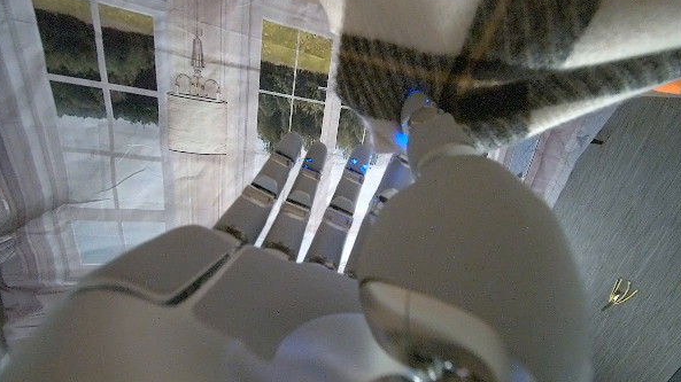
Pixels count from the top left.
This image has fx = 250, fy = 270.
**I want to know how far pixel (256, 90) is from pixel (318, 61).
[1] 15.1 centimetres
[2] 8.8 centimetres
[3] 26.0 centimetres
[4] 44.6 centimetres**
1

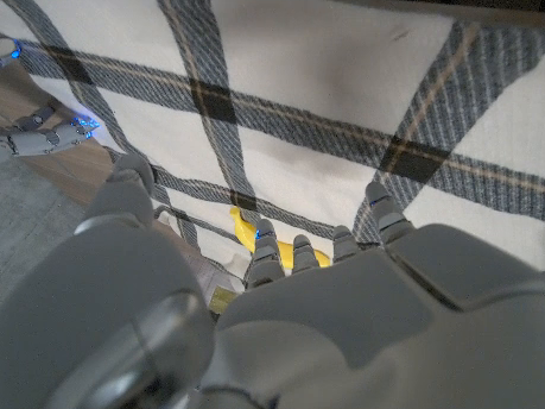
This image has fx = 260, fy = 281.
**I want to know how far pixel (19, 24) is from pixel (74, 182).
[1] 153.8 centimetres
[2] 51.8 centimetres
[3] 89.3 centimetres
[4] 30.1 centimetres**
2

